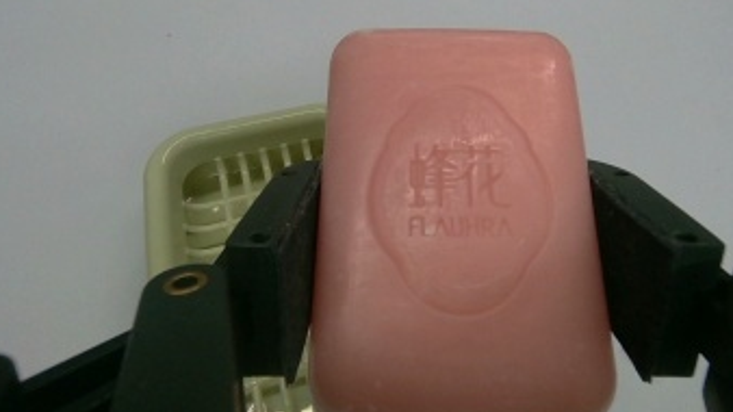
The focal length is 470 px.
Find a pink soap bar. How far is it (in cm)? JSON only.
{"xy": [460, 326], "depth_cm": 6.9}
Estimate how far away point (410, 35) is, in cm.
8.5
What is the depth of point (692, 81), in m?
0.261
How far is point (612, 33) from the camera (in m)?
0.275
